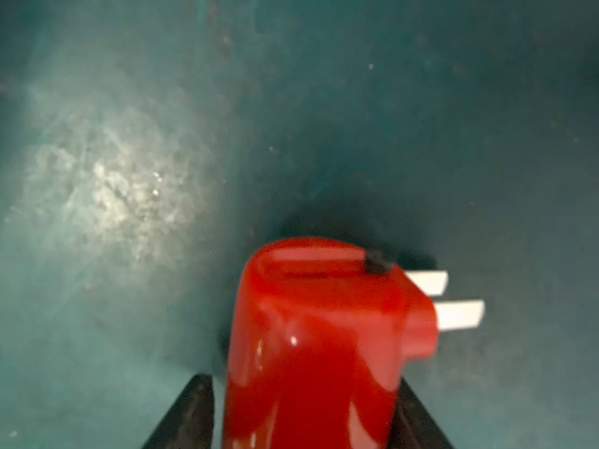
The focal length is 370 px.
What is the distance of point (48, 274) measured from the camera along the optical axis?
0.101 meters

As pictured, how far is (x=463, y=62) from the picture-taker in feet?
0.323

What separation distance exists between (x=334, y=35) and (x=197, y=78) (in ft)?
0.123

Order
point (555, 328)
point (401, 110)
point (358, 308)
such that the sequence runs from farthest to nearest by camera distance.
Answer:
point (555, 328) → point (401, 110) → point (358, 308)

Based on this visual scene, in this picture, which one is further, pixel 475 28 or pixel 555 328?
pixel 555 328

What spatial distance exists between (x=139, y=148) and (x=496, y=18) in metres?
0.100

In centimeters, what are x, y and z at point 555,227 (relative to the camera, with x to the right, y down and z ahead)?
(8.0, 0.0, 11.9)

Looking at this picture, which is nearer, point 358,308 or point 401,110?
point 358,308

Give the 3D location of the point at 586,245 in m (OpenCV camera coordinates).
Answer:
(0.091, 0.006, 0.122)

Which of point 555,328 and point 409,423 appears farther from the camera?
point 555,328

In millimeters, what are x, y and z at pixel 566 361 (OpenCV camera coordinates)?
(94, 45, 139)

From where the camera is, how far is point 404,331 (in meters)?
0.084

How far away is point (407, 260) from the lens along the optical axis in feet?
0.394

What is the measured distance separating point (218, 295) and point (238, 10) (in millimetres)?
76

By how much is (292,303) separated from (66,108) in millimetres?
71

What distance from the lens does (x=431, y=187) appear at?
11.1cm

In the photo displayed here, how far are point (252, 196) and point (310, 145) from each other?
0.85 inches

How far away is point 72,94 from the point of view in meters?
0.087

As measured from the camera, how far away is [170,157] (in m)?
0.097

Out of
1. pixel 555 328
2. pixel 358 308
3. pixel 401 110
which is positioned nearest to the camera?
pixel 358 308

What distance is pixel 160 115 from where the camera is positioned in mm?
93

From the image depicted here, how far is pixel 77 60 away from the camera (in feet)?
0.278

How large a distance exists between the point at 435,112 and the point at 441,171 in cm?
1.6
